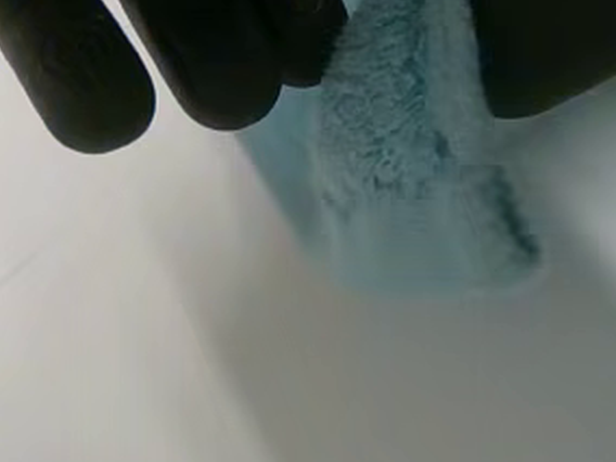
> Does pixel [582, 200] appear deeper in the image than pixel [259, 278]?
No
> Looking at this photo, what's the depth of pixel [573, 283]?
About 7.9 in.
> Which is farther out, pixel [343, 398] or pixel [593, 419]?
My answer is pixel [343, 398].
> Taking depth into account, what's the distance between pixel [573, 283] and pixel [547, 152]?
1.4 in or so.
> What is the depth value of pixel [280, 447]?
8.9 in.
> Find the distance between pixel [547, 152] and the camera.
I'd say 8.5 in.
